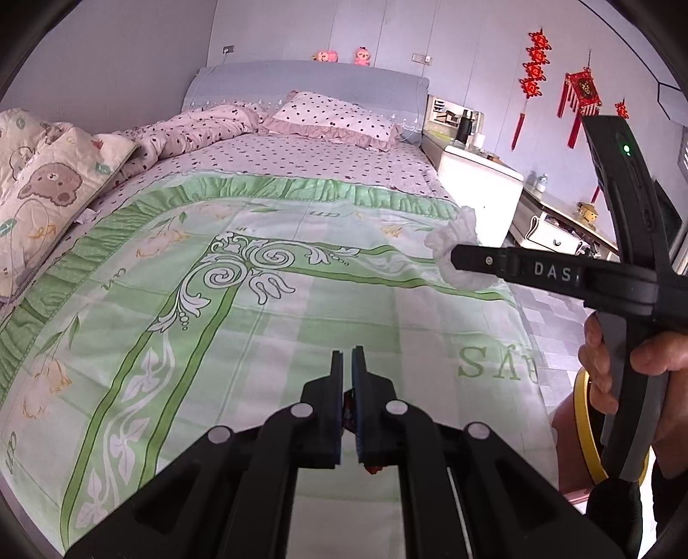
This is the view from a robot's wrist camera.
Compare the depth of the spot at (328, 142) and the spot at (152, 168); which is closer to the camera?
The spot at (152, 168).
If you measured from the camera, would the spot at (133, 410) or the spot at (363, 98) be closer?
The spot at (133, 410).
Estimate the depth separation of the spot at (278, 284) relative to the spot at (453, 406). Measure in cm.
12.2 centimetres.
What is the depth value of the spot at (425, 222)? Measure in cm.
58.2 centimetres.
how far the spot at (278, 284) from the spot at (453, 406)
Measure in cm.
28.0 centimetres.
